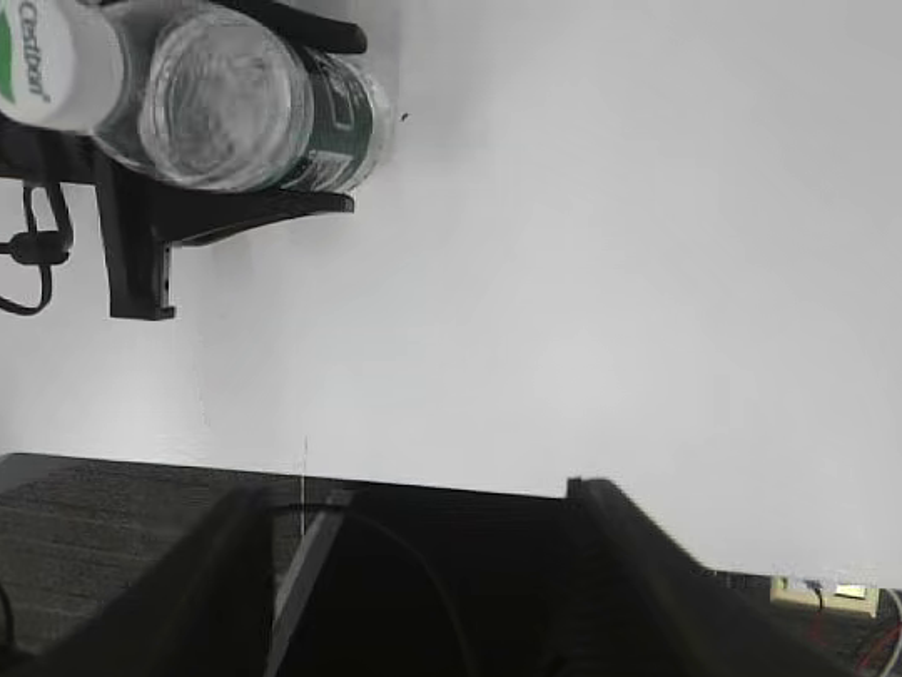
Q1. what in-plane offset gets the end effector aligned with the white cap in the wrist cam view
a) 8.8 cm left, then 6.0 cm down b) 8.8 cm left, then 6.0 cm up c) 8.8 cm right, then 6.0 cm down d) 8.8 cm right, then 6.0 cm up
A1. b)

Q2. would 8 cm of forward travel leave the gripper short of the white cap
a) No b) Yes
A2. b)

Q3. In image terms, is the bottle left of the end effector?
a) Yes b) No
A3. a)

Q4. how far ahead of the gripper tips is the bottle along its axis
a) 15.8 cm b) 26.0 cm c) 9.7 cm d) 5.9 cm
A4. a)

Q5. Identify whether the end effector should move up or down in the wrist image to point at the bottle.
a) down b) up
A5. b)

